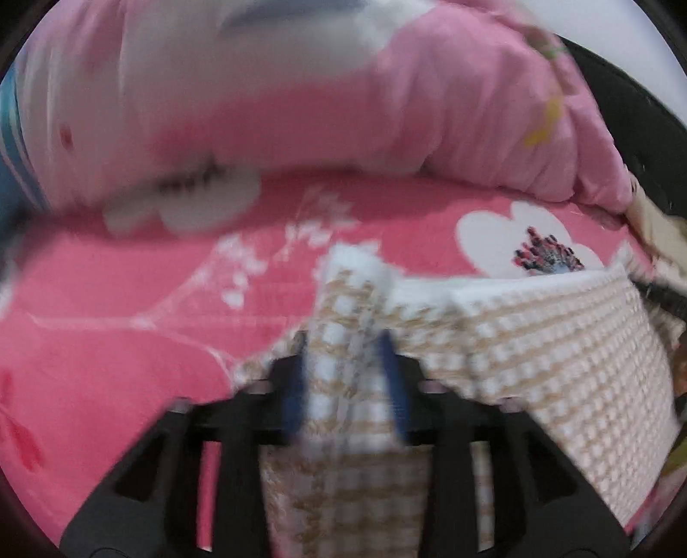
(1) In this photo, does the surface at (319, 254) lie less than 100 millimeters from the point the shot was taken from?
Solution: no
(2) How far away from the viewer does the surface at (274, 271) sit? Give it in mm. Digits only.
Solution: 179
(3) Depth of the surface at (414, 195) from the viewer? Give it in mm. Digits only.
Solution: 242
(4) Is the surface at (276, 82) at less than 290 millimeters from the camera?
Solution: yes
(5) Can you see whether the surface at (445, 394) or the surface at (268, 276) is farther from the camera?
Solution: surface at (268, 276)
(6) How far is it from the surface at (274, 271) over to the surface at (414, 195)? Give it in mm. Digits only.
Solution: 152
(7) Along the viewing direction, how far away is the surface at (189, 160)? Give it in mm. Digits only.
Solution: 172
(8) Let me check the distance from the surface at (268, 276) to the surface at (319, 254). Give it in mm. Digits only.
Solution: 40
